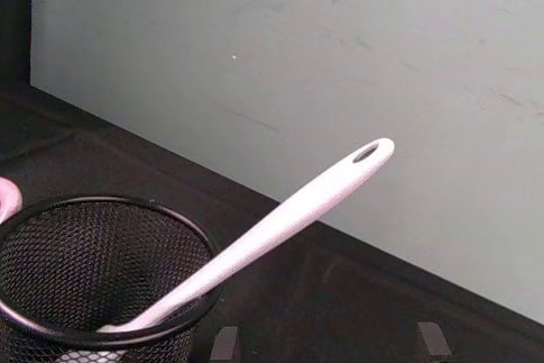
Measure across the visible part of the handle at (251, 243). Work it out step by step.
Physical span ≈ 1.1 cm
Edges: (245, 233), (260, 256)
Span in the image = √((260 - 245)² + (256 - 233)²) = 27 px
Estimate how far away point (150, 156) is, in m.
0.444
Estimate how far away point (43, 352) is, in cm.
14.5
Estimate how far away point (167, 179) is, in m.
0.420
